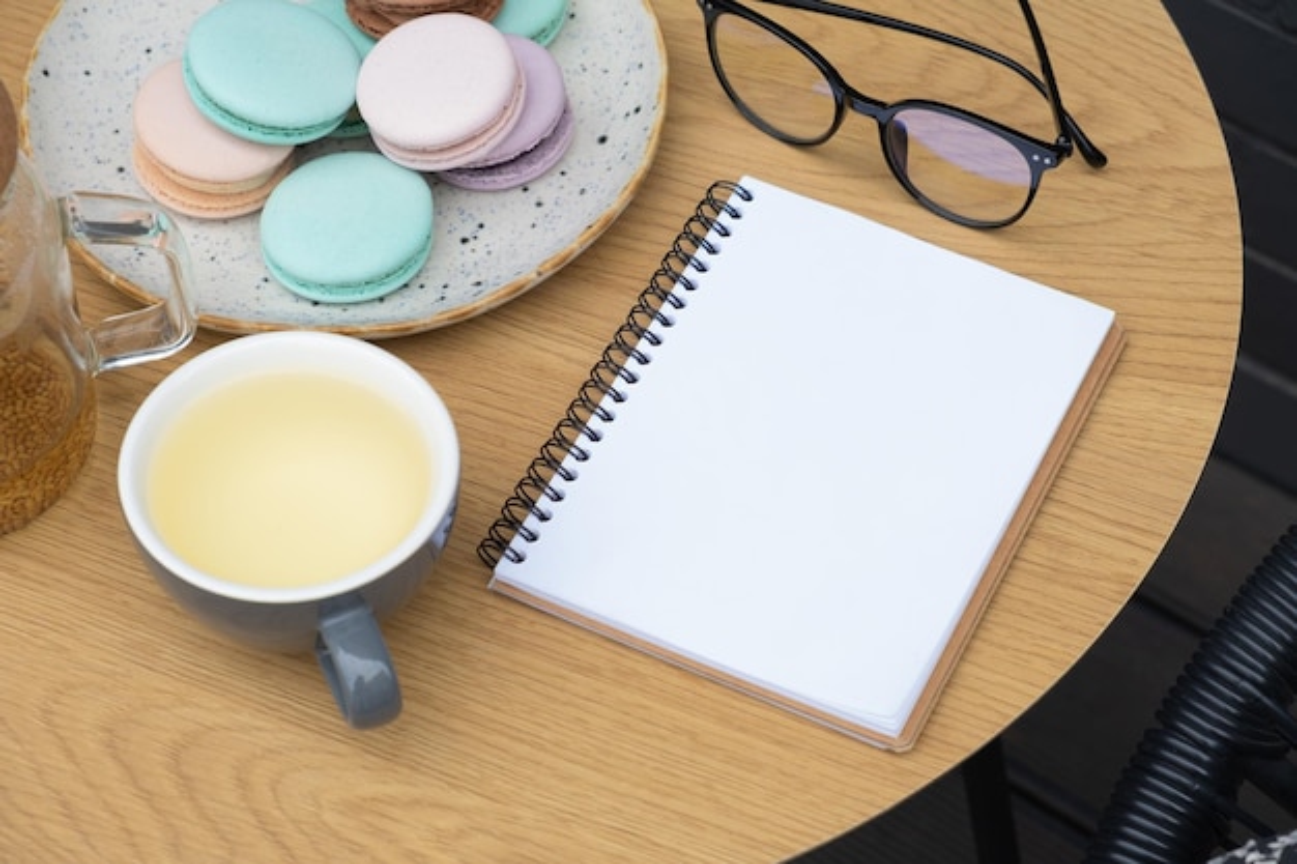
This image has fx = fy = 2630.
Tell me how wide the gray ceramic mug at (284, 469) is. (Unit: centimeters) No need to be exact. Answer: 11 centimeters
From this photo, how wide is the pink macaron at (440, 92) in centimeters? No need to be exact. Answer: 5 centimeters
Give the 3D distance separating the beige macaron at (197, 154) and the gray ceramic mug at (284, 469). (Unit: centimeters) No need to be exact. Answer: 13 centimeters
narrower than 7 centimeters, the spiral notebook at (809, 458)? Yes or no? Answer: No
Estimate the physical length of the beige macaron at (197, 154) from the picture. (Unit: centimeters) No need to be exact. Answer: 5 centimeters
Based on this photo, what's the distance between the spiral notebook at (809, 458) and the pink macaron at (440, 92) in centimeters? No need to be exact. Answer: 16 centimeters
